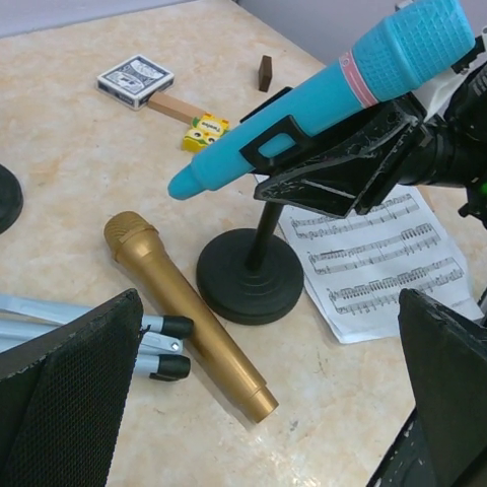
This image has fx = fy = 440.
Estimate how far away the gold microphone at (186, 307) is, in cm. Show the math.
Real size ≈ 22.7 cm
Edge pixels: (113, 217), (271, 412)
Size in pixels = √((271 - 113)² + (412 - 217)²) = 251 px
Depth = focal length · real size / size in pixels = 440 · 22.7 / 251 = 39.8 cm
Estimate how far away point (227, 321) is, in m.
0.432
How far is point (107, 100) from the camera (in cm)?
58.1
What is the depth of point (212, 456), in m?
0.354
